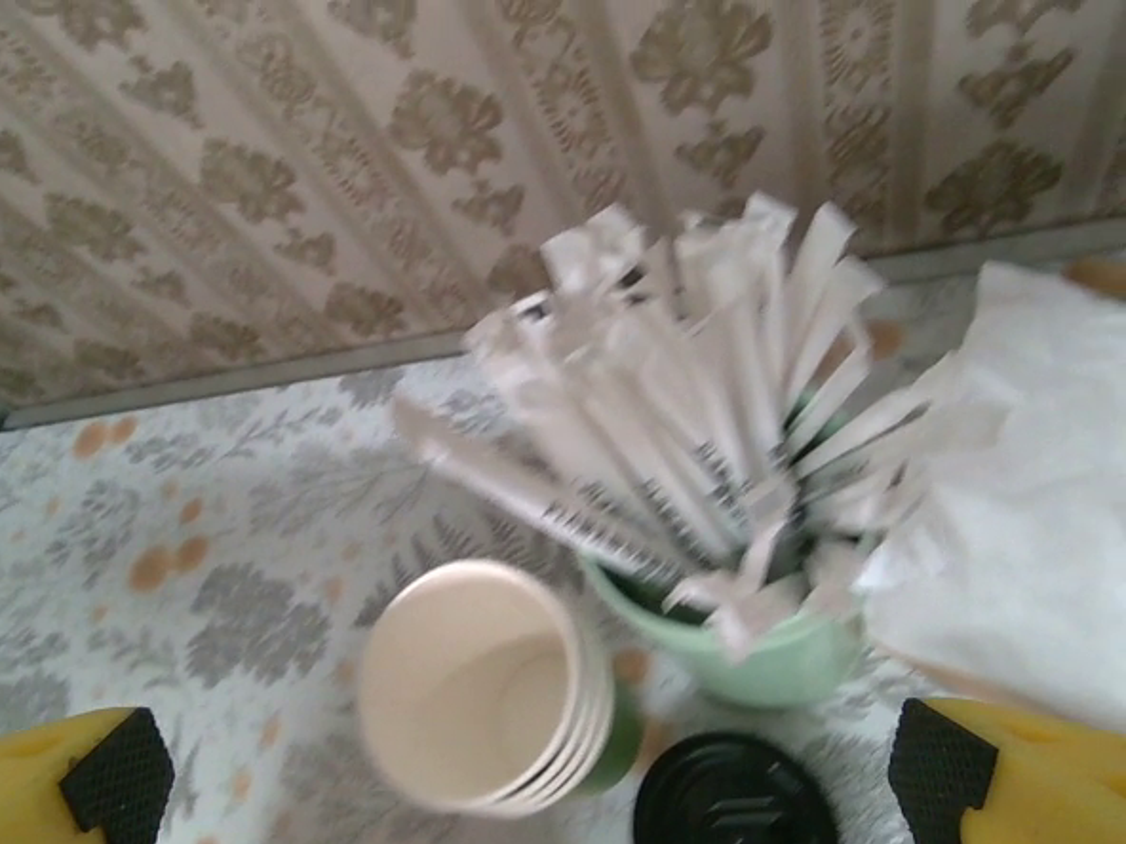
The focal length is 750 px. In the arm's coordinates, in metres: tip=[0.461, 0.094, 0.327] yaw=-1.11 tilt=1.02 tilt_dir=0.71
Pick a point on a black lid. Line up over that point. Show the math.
Black lid: pixel (735, 831)
Going straight down, the gripper lands at: (772, 840)
Error right in the image ≈ -0.017 m
Error up in the image ≈ 0.005 m
Image right, in the arm's axes = (cos(yaw), sin(yaw)) = (cos(-1.11), sin(-1.11)) = (0.445, -0.896)
Image up, in the arm's axes = (-sin(yaw), cos(yaw)) = (0.896, 0.445)
Move = error right × image right + error up × image up = -0.017 × (0.445, -0.896) + 0.005 × (0.896, 0.445) = (-0.003, 0.017) m
Goal = tip + move = (0.461, 0.094) + (-0.003, 0.017) = (0.458, 0.111) m
Length of the move = √((-0.003)² + 0.017²) = 0.017 m
Already lined up (within 0.02 m)? 0.017 < 0.02, so yes
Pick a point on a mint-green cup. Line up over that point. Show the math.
Mint-green cup: pixel (807, 656)
Going straight down, the gripper lands at: (772, 840)
Error right in the image ≈ 0.031 m
Error up in the image ≈ 0.057 m
Image right, in the arm's axes = (cos(yaw), sin(yaw)) = (cos(-1.11), sin(-1.11)) = (0.445, -0.896)
Image up, in the arm's axes = (-sin(yaw), cos(yaw)) = (0.896, 0.445)
Move = error right × image right + error up × image up = 0.031 × (0.445, -0.896) + 0.057 × (0.896, 0.445) = (0.065, -0.002) m
Goal = tip + move = (0.461, 0.094) + (0.065, -0.002) = (0.526, 0.092) m
Length of the move = √(0.065² + (-0.002)²) = 0.065 m
Already lined up (within 0.02 m)? 0.065 ≥ 0.02, so no
